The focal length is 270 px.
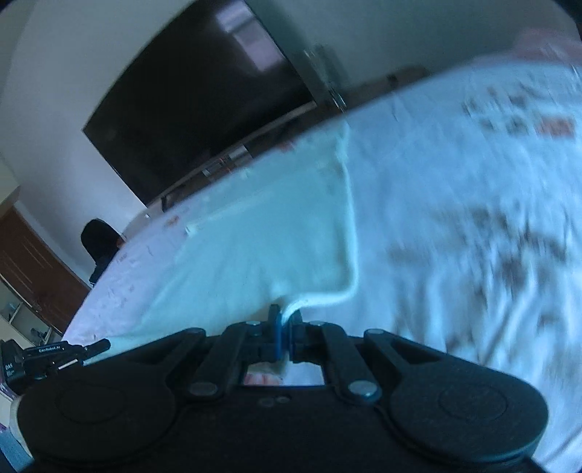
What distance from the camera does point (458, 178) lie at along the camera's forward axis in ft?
0.809

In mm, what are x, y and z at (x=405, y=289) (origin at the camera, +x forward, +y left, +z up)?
(199, -96, -33)

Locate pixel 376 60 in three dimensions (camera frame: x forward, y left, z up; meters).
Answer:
(0.959, -0.411, 0.836)

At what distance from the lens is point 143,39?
100.1 centimetres

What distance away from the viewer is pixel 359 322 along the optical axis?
0.200 metres

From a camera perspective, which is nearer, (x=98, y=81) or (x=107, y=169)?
(x=98, y=81)

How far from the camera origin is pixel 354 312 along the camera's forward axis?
0.210 m

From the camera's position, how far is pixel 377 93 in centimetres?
89.1

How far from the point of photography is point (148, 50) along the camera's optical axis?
0.849 metres

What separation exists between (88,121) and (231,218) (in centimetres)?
135.5

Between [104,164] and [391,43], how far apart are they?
1.954 metres

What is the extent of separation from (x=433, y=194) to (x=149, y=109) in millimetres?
1287

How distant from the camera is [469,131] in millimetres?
287

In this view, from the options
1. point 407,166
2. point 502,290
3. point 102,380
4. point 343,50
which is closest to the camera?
point 102,380

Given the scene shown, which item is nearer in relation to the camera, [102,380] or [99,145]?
[102,380]

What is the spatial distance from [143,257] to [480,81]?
0.891 metres

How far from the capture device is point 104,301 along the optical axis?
613 mm

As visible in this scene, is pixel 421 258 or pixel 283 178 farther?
pixel 283 178

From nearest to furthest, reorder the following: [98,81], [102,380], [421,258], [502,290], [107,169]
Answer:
[102,380] → [502,290] → [421,258] → [98,81] → [107,169]

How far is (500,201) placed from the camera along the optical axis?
0.192 meters

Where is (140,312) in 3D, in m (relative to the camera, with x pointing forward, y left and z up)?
(0.439, 0.260, -0.117)

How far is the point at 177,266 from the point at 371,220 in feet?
1.145

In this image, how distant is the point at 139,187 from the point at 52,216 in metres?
1.872
